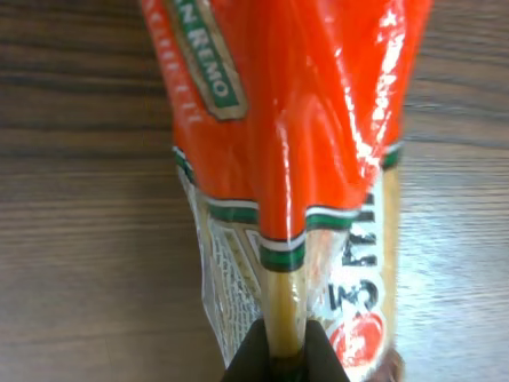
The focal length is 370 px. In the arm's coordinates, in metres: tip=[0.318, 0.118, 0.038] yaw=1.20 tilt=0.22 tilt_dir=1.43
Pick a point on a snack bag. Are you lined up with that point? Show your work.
Snack bag: pixel (292, 233)
Where the gripper would land: (257, 252)
Offset right in the image ≈ 0.001 m
Offset up in the image ≈ 0.034 m
Image right, in the arm's axes = (cos(yaw), sin(yaw)) = (cos(1.20), sin(1.20)) = (0.362, 0.932)
Image up, in the arm's axes = (-sin(yaw), cos(yaw)) = (-0.932, 0.362)
Move = offset right * image right + offset up * image up = 0.001 * (0.362, 0.932) + 0.034 * (-0.932, 0.362) = (-0.031, 0.013) m
New position = tip + move = (0.318, 0.118) + (-0.031, 0.013) = (0.287, 0.131) m
Distance to move = sqrt((-0.031)^2 + 0.013^2) = 0.034 m
Lined up (within 0.02 m)? 0.034 >= 0.02, so no
